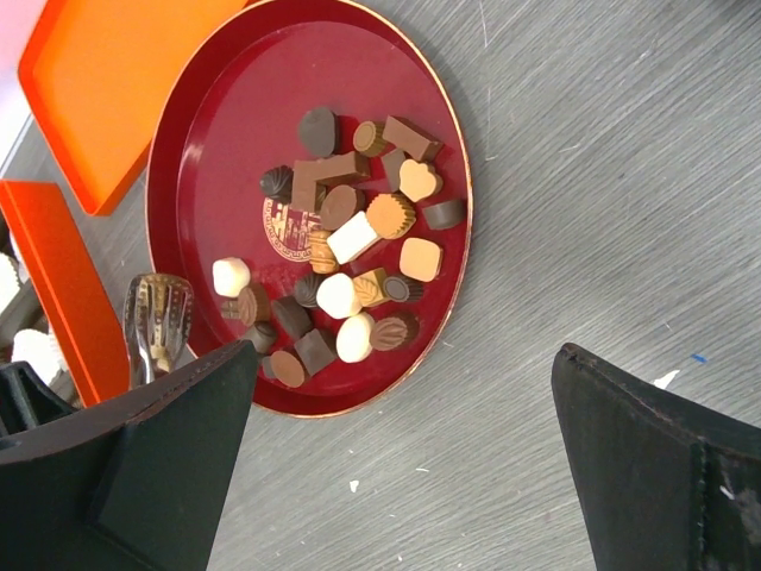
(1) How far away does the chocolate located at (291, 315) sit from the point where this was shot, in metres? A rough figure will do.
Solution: The chocolate located at (291, 315) sits about 0.38 m away.
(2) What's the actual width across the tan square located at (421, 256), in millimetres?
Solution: I'd estimate 27 mm.
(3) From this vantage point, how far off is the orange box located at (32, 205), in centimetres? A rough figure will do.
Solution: Around 51 cm.
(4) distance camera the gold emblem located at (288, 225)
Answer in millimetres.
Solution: Around 399 mm.
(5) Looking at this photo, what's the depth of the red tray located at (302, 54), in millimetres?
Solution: Somewhere near 378 mm.
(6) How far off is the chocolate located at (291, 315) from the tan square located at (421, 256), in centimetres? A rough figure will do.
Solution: Around 11 cm.
